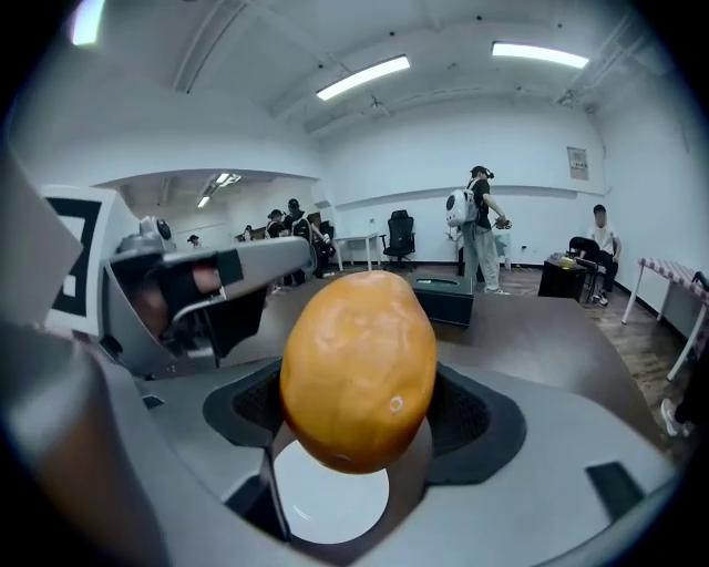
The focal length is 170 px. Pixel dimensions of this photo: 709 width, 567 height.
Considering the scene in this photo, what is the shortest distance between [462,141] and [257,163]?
392.7 centimetres

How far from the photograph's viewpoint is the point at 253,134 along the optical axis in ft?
7.378

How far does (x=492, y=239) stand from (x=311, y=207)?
4.464 metres

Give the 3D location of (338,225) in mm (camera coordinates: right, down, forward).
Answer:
(-441, -1485, 4452)

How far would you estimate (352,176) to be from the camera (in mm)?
3751

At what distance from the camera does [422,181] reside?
10.215 feet

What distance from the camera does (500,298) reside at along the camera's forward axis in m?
0.494

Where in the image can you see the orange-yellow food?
(359, 378)

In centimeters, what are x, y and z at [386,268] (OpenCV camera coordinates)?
(73.4, -26.8, 390.4)

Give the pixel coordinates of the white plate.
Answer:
(331, 507)

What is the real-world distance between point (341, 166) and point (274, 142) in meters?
1.706

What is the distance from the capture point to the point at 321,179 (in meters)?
3.982

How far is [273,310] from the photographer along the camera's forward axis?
2.253 feet

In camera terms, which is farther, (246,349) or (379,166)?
(379,166)

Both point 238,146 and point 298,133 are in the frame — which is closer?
point 238,146

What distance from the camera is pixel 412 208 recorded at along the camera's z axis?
3480mm

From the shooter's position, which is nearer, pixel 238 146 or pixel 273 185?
pixel 238 146

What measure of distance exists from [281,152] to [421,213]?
3.259 metres

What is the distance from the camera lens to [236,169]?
2223 mm
